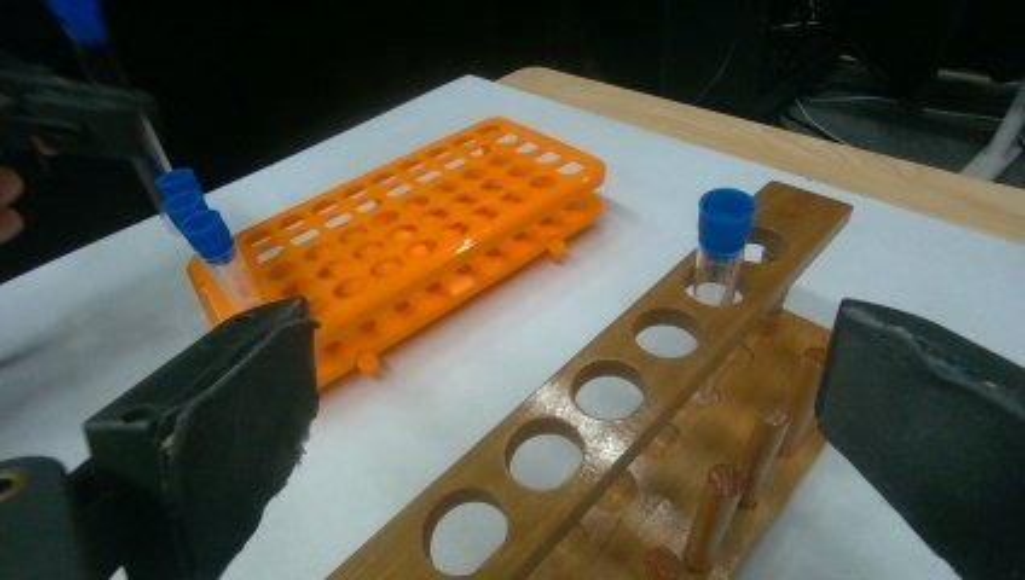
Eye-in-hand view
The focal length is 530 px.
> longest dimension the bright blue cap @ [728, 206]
2.0 centimetres
